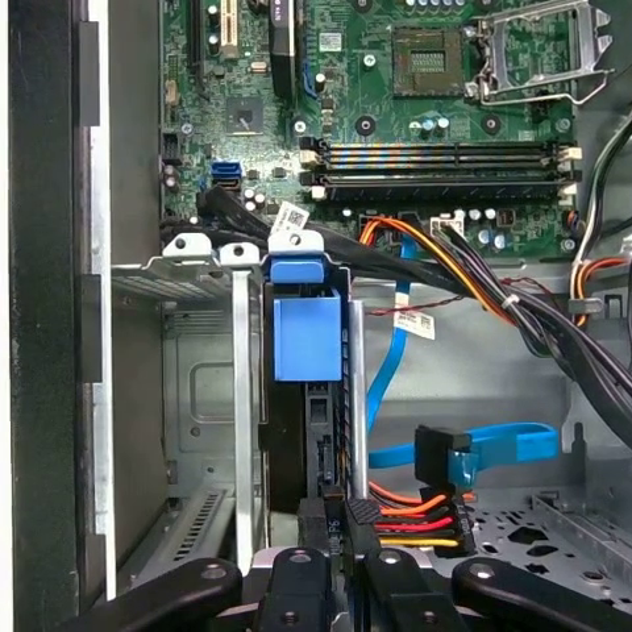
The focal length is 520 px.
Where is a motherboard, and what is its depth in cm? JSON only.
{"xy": [339, 108], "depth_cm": 31.2}
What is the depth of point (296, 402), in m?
0.170
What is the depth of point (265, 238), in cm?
24.5
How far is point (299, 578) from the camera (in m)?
0.103
